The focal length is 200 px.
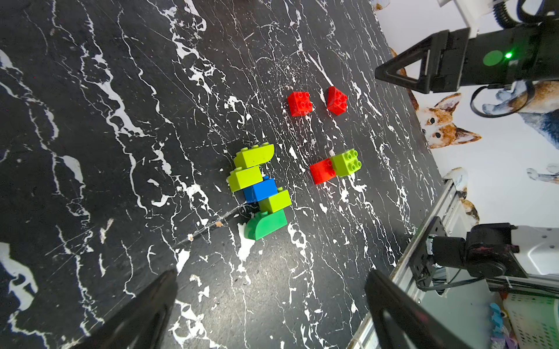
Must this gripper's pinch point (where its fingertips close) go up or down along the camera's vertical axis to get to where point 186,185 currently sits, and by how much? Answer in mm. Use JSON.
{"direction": "up", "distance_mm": 35}

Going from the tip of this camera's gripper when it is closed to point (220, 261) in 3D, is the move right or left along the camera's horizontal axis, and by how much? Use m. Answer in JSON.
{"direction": "left", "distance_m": 0.060}

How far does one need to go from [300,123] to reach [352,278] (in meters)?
0.258

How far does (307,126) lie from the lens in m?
0.336

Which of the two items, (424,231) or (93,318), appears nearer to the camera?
(93,318)

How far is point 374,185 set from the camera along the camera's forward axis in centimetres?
40.7

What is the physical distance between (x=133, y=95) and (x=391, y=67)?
330 mm

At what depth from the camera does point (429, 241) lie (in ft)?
1.491

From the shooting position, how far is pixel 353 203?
1.189 ft

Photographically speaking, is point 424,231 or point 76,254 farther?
point 424,231

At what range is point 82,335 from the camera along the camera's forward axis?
0.159 meters

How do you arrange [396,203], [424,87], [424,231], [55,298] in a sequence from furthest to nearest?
[424,231], [396,203], [424,87], [55,298]

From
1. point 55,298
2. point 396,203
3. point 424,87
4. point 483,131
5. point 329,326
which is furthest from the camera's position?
point 483,131

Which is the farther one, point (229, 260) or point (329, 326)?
point (329, 326)

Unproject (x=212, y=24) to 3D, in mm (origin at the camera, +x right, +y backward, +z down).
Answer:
(-86, -277, -194)

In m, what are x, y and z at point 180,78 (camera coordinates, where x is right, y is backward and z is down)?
(-0.113, -0.239, -0.106)

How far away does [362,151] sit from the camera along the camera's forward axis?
40.6 cm

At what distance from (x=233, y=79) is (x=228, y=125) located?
6.8 cm

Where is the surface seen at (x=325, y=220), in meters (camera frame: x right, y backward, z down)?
(0.086, -0.319, 0.076)

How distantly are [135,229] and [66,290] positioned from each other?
0.060 m

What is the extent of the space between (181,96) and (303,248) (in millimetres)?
250

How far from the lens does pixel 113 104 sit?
199 millimetres

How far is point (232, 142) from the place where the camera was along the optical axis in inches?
10.20

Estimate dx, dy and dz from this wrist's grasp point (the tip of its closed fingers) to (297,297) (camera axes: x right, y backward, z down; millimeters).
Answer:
(33, -170, 112)

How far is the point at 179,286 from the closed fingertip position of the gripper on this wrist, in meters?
0.153

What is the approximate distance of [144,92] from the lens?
0.215m

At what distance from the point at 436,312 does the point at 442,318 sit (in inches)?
1.09
